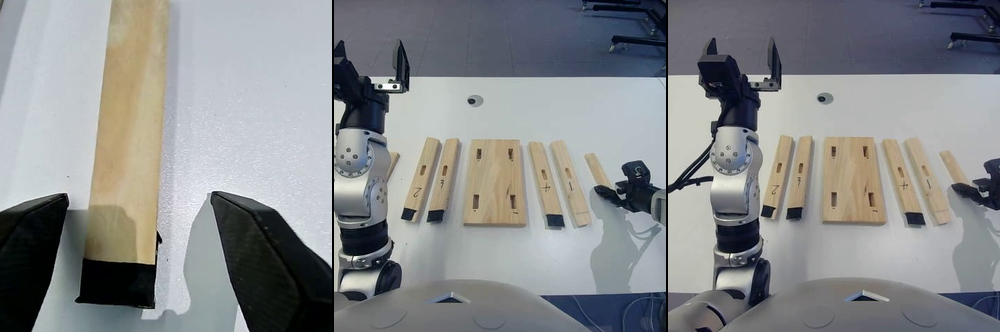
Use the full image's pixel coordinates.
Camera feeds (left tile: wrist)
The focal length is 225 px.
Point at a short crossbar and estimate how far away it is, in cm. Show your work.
Position in the image: (129, 140)
Edges: (95, 148), (160, 154)
Size in pixels = √((160 − 95)² + (154 − 148)²) = 65 px
Real size ≈ 2.8 cm
Depth = focal length × real size ÷ size in pixels = 225 × 2.8 ÷ 65 = 9.7 cm
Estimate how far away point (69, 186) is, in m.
0.11
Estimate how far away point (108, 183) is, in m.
0.09
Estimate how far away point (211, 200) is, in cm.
9.7
